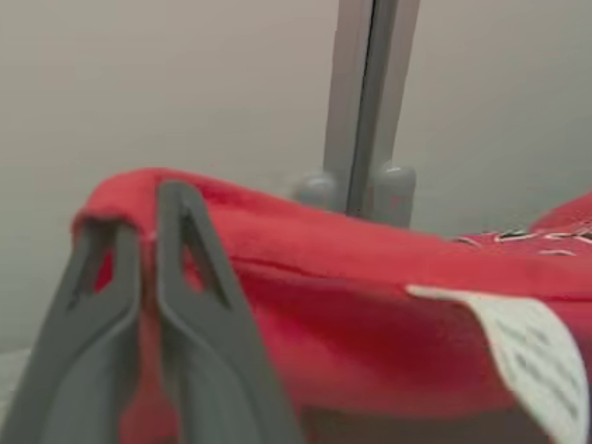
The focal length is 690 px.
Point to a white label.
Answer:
(540, 360)

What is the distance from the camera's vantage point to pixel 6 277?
513 millimetres

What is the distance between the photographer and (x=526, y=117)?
1.990ft

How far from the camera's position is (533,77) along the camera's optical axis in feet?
1.923

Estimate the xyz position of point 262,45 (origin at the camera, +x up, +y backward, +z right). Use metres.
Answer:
(0.126, -0.485, -0.023)

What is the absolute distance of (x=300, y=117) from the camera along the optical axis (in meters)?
0.528

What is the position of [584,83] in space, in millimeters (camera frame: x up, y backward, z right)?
(116, -607, 233)

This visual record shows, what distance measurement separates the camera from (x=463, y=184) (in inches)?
24.64

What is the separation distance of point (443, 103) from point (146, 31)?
249 millimetres

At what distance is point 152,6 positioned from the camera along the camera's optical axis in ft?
1.447

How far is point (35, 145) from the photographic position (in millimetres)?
464

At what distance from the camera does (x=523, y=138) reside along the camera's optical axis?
0.620 meters
